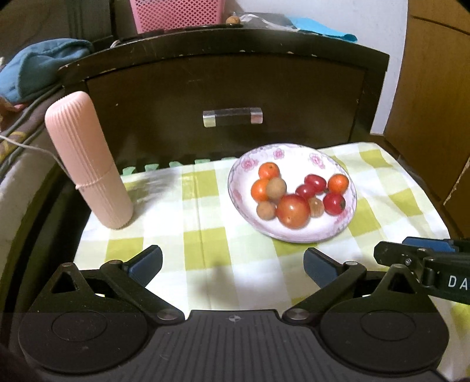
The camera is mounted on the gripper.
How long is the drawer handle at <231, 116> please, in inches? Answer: about 3.6 in
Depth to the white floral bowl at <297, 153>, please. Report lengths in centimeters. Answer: about 35.6 cm
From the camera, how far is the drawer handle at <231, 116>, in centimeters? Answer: about 31.7 cm
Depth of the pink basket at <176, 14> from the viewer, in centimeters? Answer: about 36.5 cm
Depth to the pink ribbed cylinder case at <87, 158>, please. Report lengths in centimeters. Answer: about 19.8 cm
